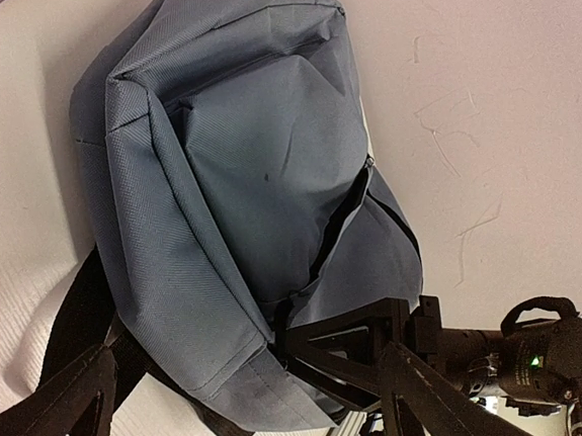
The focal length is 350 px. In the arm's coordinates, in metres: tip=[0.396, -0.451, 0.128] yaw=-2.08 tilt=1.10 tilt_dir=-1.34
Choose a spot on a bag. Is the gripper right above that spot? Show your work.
Bag: at (247, 220)
Going straight down, the gripper lands at: (92, 318)
Error right in the picture ≈ 0.085 m
Error up in the picture ≈ 0.055 m
Picture right, in the arm's axes = (cos(yaw), sin(yaw)) = (cos(-2.08), sin(-2.08)) = (-0.487, -0.873)
Picture up, in the arm's axes = (-sin(yaw), cos(yaw)) = (0.873, -0.487)
Move = error right × picture right + error up × picture up = 0.085 × (-0.487, -0.873) + 0.055 × (0.873, -0.487) = (0.007, -0.101) m
Goal = tip + move = (0.396, -0.451) + (0.007, -0.101) = (0.403, -0.552) m
Length of the move = √(0.007² + (-0.101)²) = 0.101 m
Lined up (within 0.02 m)? 0.101 ≥ 0.02, so no
